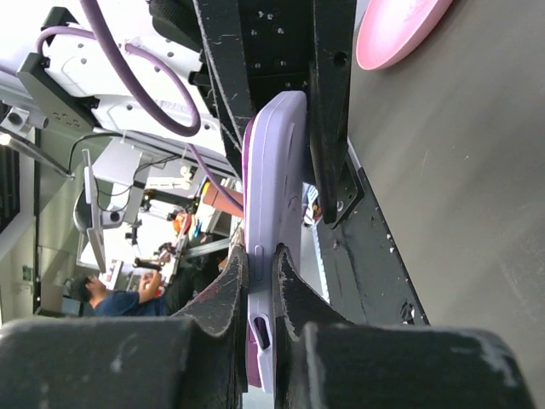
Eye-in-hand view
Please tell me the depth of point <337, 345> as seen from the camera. Approximately 3.2 centimetres.
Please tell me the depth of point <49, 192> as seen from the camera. Approximately 426.8 centimetres.
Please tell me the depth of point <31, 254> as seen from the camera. Approximately 441.8 centimetres.
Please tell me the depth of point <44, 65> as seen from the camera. Approximately 34.9 centimetres.
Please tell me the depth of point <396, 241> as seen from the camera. Approximately 32.6 centimetres.
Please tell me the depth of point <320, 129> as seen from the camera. Approximately 16.4 centimetres.
